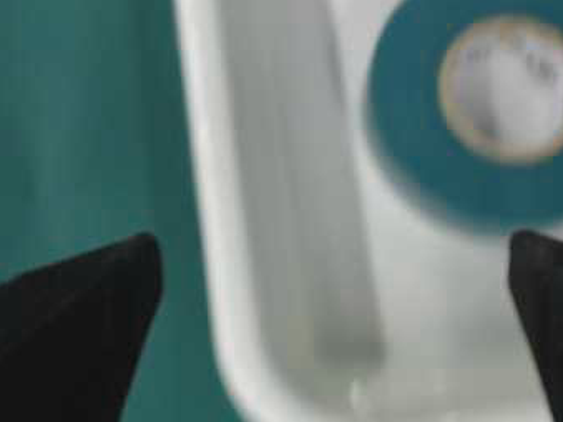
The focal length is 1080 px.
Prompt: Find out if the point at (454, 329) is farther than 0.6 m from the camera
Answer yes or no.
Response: No.

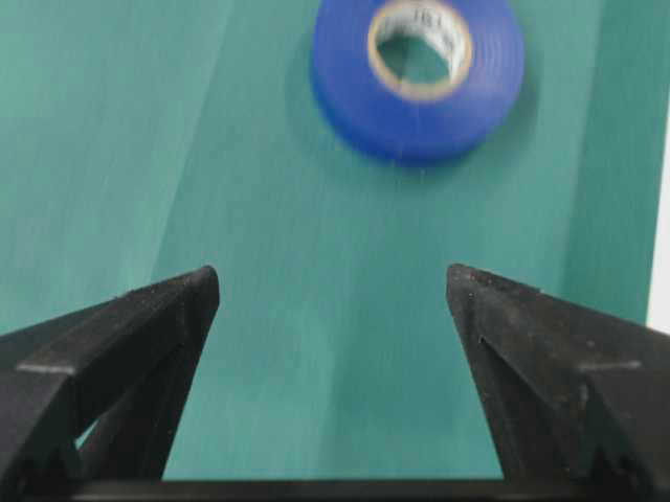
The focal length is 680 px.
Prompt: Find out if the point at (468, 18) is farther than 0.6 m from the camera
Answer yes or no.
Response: No.

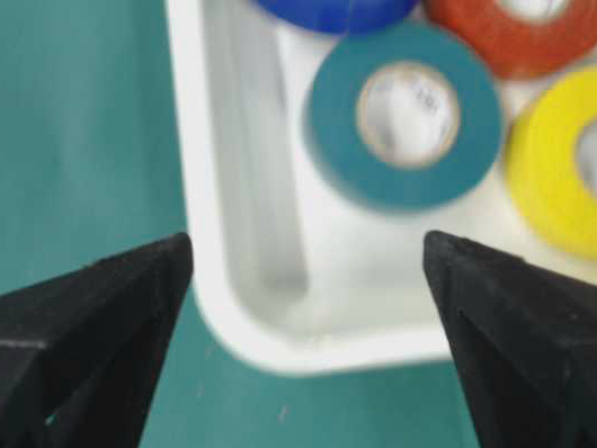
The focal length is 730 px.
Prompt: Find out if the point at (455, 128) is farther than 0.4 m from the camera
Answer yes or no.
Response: No.

